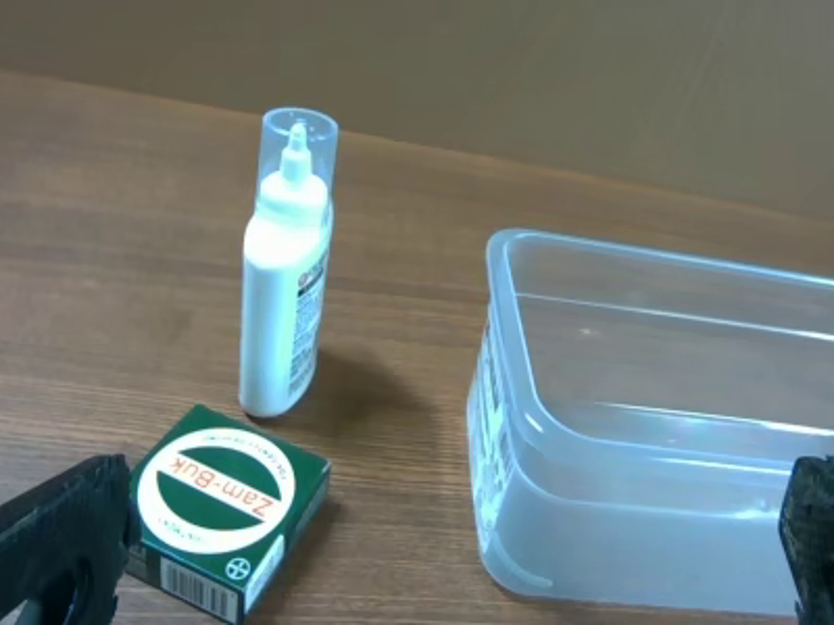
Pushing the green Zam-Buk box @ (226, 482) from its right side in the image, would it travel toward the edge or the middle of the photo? the edge
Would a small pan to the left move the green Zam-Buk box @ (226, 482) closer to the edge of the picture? no
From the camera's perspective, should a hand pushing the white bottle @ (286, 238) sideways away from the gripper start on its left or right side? right
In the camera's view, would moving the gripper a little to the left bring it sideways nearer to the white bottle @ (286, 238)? yes
